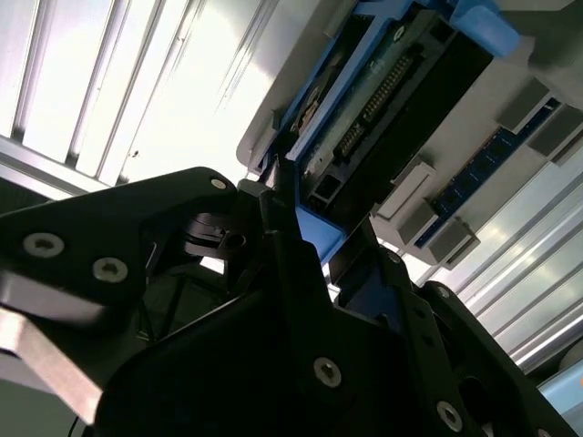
From the lens, the disk at (x=383, y=101) is about 11.6 cm away.
The distance from the camera to the spot at (x=170, y=27) is 23.4 cm.
The camera is separated from the spot at (x=40, y=249) by 6.3 cm.
The z-distance from the camera to the spot at (x=326, y=172) is 12.5 cm.
The depth of the spot at (x=222, y=252) is 10.7 cm.
The spot at (x=560, y=46) has a depth from the camera of 11.2 cm.
